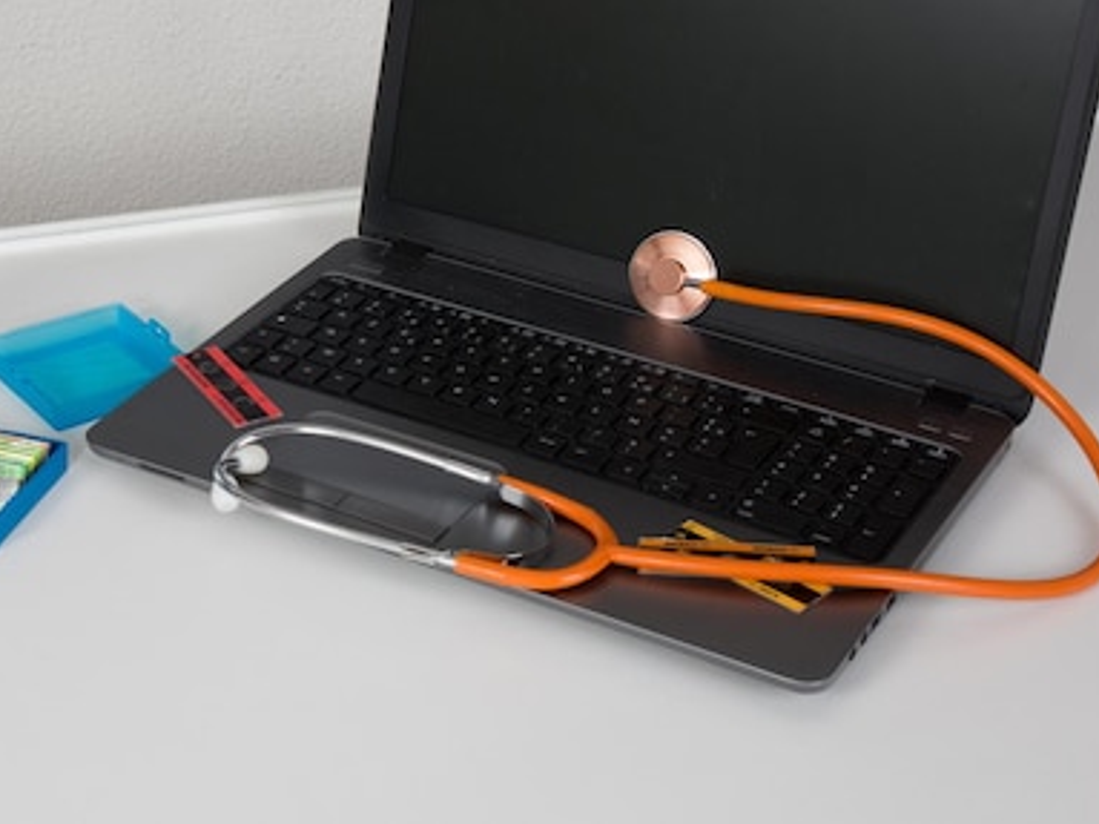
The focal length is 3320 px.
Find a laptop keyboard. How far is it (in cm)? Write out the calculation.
Pixel: (606, 414)
Edges: (256, 328), (922, 501)
Apparent size = sqrt((922 - 256)^2 + (501 - 328)^2) = 688 px
Actual size: about 32.7 cm
Distance = focal length * actual size / apparent size = 3320 * 32.7 / 688 = 157.8 cm
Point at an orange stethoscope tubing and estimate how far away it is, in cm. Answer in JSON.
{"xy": [824, 572], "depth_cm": 143.6}
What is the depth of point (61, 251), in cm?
179.5
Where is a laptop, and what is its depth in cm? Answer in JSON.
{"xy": [718, 136], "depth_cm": 163.9}
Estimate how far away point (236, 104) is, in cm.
198.7
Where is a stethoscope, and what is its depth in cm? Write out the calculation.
Pixel: (675, 300)
Edges: (219, 480), (1097, 446)
Apparent size = sqrt((1097 - 219)^2 + (480 - 446)^2) = 879 px
Actual size: about 40.7 cm
Distance = focal length * actual size / apparent size = 3320 * 40.7 / 879 = 153.7 cm
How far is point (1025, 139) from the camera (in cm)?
156.6
